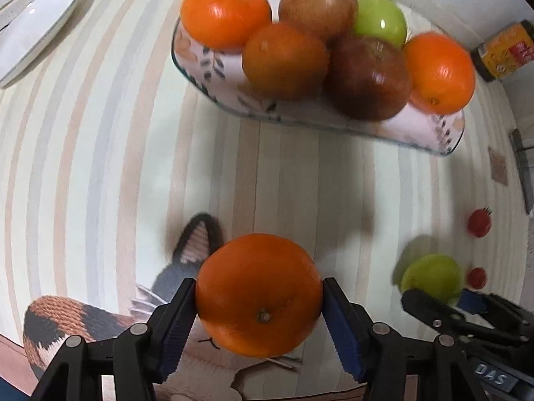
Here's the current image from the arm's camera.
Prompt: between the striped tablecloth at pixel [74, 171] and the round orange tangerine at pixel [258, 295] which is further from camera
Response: The striped tablecloth.

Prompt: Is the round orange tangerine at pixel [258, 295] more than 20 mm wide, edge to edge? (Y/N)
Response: Y.

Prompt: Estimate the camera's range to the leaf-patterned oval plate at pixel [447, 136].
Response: 16.2 cm.

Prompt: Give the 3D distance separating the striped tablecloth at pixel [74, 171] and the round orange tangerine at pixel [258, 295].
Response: 16.4 cm.

